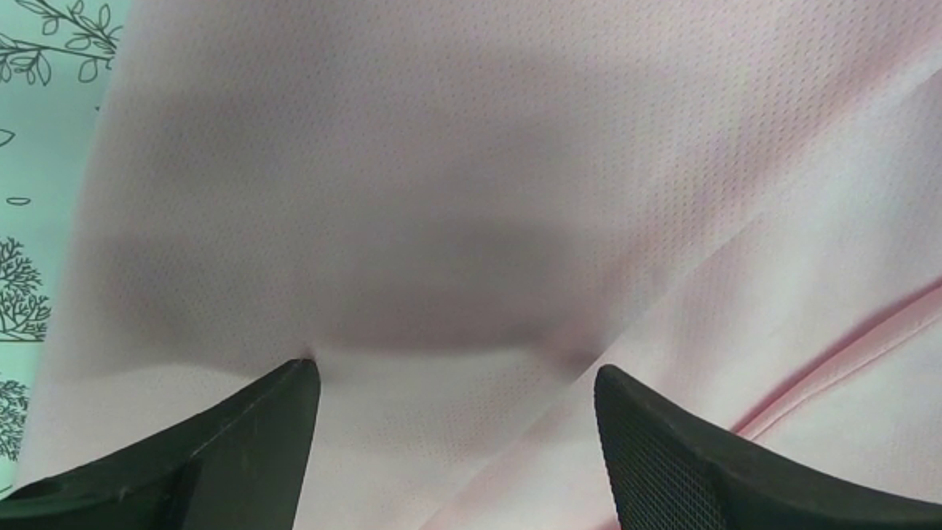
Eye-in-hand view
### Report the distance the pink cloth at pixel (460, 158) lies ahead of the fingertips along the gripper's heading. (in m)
0.019

